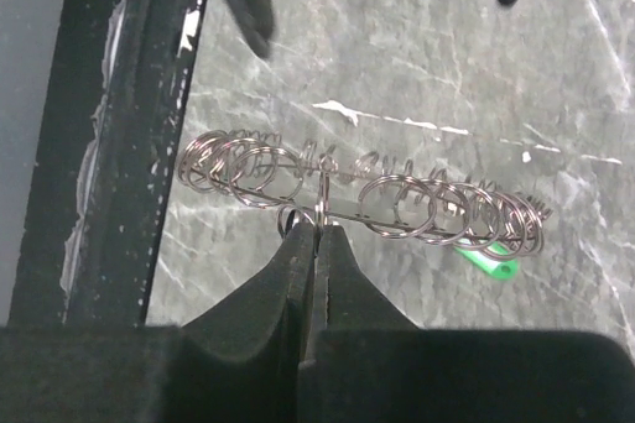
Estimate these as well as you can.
Q: After a left-right mirror of this image, would the small green-tagged key at (498,270) sit in the left or right half?
A: left
Q: Does dragging the small green-tagged key at (498,270) rightward take it away from the middle of the image?
A: yes
